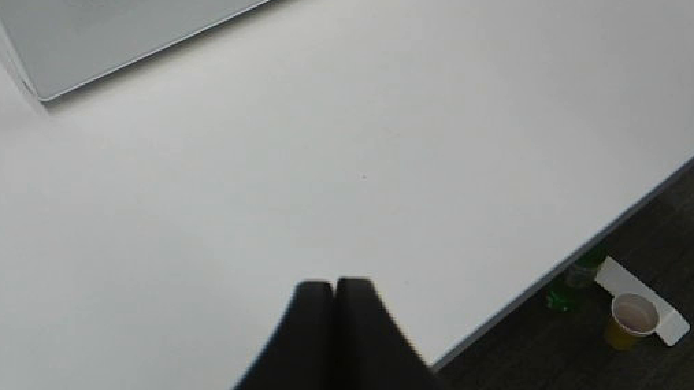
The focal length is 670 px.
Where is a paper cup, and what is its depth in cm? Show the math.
Location: (633, 319)
Edges: (626, 349), (639, 296)
Apparent size = sqrt((639 - 626)^2 + (349 - 296)^2) = 55 px
True size ≈ 9.4 cm
Depth = focal length * true size / apparent size = 670 * 9.4 / 55 = 114.5 cm
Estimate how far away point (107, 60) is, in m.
0.52
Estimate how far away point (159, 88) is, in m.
0.53
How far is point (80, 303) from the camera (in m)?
0.41
